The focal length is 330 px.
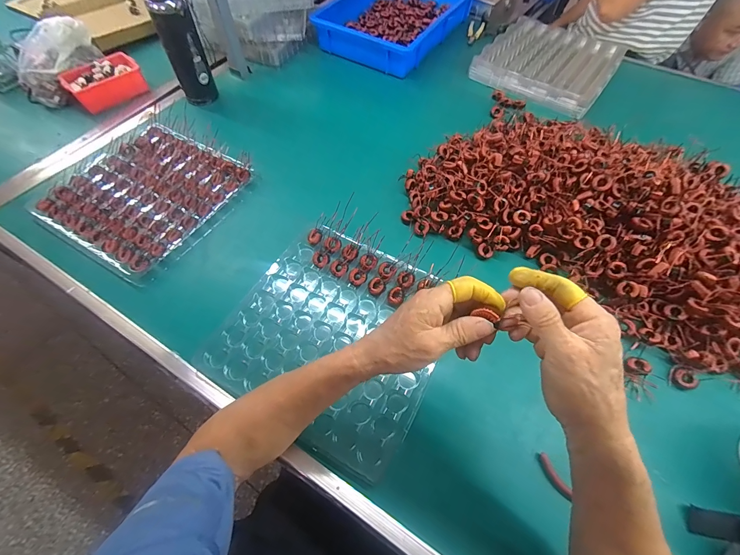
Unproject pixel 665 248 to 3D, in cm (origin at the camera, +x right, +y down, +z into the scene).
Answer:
(42.0, -4.1, 47.0)

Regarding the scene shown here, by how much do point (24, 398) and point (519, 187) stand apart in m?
1.529

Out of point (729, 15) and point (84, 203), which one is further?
point (729, 15)

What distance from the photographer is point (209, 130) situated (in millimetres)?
644

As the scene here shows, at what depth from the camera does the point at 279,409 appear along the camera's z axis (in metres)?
0.324

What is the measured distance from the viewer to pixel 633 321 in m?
0.474

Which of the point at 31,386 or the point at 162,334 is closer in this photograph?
the point at 162,334

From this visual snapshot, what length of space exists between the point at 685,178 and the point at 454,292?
0.513m

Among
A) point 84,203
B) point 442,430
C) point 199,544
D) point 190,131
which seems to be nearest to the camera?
point 199,544

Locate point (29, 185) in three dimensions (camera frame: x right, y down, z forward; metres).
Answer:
(-0.617, -0.166, 0.599)

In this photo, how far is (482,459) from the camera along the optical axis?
1.367ft

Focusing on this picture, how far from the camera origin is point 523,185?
0.558 meters

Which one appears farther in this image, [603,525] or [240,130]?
[240,130]

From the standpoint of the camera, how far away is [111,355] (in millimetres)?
1128

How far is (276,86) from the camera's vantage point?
80.4cm

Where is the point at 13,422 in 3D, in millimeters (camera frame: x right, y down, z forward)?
(-1088, 444, 1011)

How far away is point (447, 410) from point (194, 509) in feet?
1.010

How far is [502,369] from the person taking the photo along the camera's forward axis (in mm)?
445

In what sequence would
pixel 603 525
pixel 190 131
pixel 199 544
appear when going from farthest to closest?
1. pixel 190 131
2. pixel 603 525
3. pixel 199 544

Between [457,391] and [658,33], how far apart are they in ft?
3.556

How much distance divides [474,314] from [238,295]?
347mm

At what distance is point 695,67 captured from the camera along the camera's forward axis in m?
1.194

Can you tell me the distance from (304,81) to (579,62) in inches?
26.36
